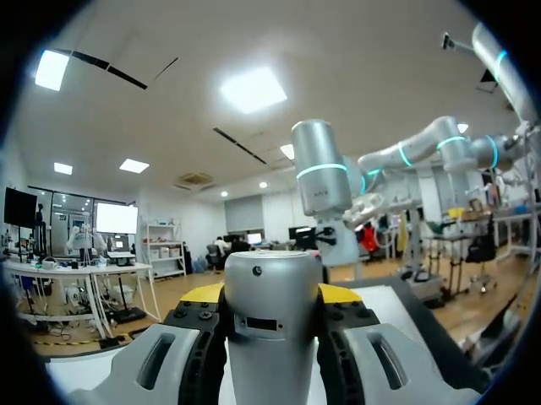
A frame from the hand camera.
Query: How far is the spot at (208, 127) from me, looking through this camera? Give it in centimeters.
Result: 237.1 cm.
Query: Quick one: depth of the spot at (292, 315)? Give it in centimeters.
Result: 6.9 cm.
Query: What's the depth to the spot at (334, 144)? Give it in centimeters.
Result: 31.8 cm.
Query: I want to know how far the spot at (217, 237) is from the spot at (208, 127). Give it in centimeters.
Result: 412.6 cm.
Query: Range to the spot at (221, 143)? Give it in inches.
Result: 114.0 in.
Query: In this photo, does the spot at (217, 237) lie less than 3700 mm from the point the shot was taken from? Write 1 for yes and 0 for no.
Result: 0
